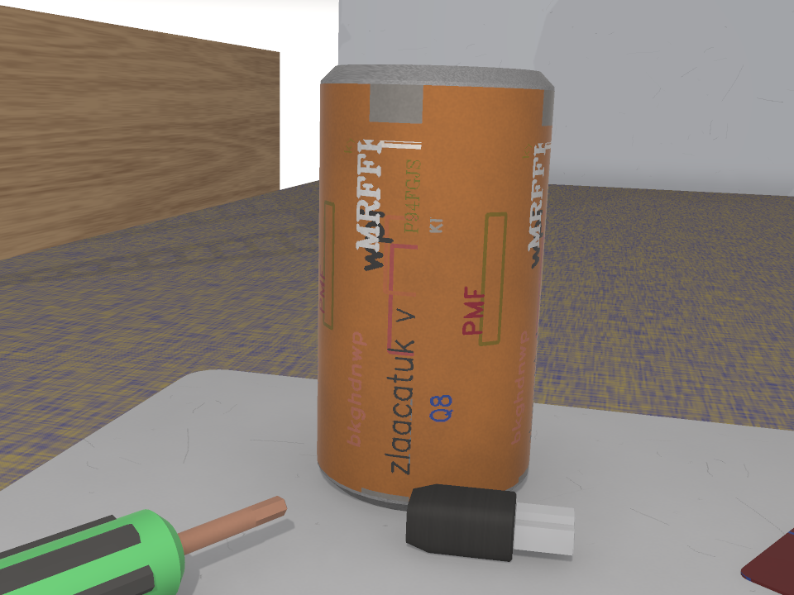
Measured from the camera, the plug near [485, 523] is 21.4 cm away.
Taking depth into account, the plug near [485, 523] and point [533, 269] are 7.0 cm apart.
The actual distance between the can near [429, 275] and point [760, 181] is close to 111.4 cm.
